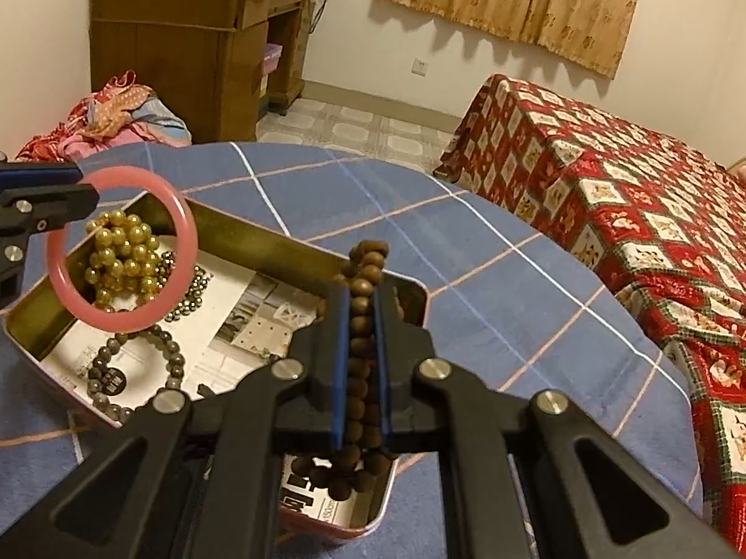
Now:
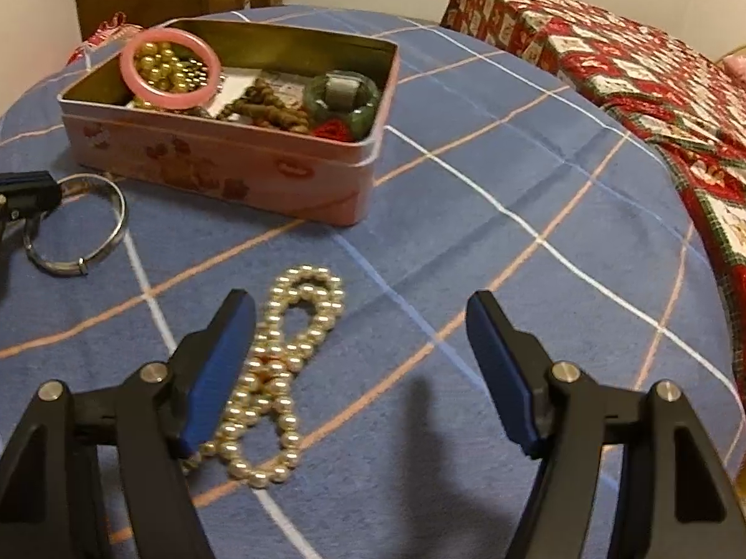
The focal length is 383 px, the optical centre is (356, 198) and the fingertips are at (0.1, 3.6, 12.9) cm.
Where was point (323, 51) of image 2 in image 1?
[332, 264]
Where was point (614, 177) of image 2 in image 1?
[633, 435]
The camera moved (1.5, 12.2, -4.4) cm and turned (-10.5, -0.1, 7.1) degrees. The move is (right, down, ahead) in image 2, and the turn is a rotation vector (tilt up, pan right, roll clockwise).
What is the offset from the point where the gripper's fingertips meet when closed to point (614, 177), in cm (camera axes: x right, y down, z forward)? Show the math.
In image 1: (633, 435)
Lens distortion: too large to triangulate
Estimated depth ≈ 24.6 cm
Right of the camera ≈ 19.9 cm
Down from the camera ≈ -1.6 cm
From the fingertips = (right, down, depth) − fingertips = (19.9, -1.6, 24.6) − (0.1, 3.6, 12.9) = (19.8, -5.2, 11.7) cm
If I closed now, would that point be between the fingertips? no
